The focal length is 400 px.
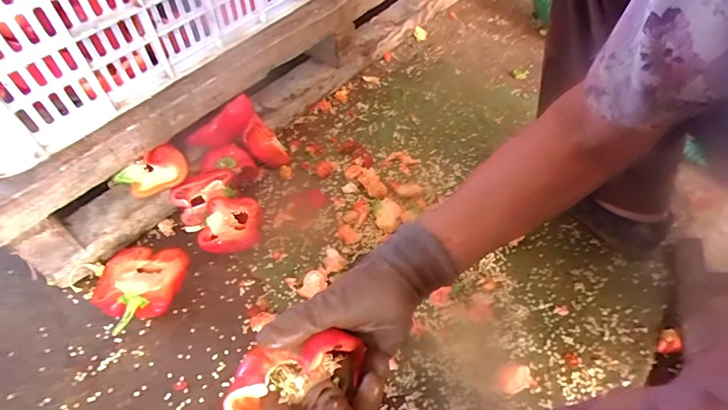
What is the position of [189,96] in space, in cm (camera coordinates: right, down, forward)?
(-22.0, -13.6, 50.9)

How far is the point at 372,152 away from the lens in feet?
2.170

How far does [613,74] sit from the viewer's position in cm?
27.7

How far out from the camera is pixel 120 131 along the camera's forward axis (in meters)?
0.466

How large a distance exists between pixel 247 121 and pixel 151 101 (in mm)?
138

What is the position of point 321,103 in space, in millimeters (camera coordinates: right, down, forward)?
(-79, -188, 753)

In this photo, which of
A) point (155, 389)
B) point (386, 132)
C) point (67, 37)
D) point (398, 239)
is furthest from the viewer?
point (386, 132)

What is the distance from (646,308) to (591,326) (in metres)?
0.079

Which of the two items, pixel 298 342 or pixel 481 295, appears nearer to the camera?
pixel 298 342

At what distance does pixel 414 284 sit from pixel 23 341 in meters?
0.482

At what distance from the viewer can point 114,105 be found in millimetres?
468

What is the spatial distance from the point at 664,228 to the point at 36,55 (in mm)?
713

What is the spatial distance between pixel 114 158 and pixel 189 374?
0.871 ft

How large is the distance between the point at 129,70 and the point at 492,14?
2.628 ft

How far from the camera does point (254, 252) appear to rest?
54.4 cm

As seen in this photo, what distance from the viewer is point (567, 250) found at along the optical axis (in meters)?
0.547

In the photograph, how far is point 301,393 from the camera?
277 millimetres

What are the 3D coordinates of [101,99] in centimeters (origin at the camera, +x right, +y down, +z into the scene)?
(-29.5, -11.9, 45.4)

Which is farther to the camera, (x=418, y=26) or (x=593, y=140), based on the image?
(x=418, y=26)

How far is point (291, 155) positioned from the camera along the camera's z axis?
652 millimetres

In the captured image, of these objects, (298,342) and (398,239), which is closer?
(298,342)

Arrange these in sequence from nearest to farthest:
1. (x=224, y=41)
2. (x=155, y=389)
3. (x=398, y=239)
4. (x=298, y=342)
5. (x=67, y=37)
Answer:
1. (x=298, y=342)
2. (x=398, y=239)
3. (x=67, y=37)
4. (x=155, y=389)
5. (x=224, y=41)

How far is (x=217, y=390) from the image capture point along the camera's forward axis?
448 mm
